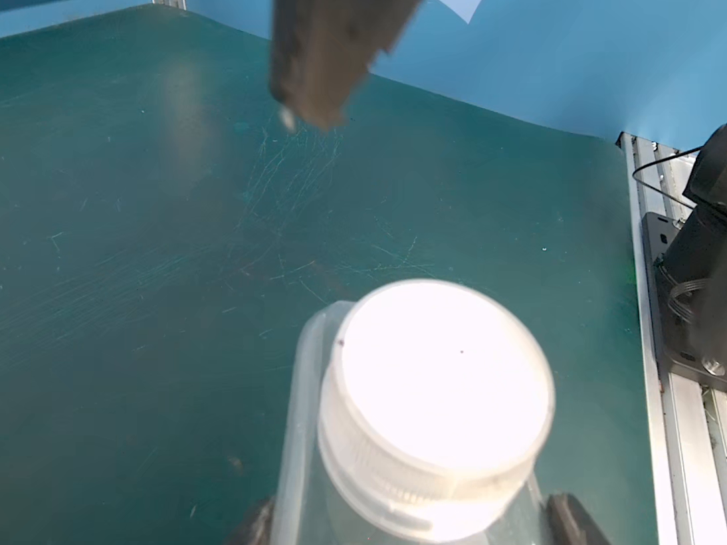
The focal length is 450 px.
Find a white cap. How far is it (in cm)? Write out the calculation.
Location: (436, 397)
Opposite edges: (325, 375), (540, 447)
Size in pixels = √((540 - 325)² + (447 - 375)²) = 227 px
Real size ≈ 3.8 cm
Distance = focal length × real size / size in pixels = 450 × 3.8 / 227 = 7.5 cm
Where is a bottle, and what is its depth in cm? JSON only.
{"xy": [410, 520], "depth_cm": 7.4}
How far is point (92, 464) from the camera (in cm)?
19.9
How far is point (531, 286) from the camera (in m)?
0.339
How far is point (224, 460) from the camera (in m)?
0.211
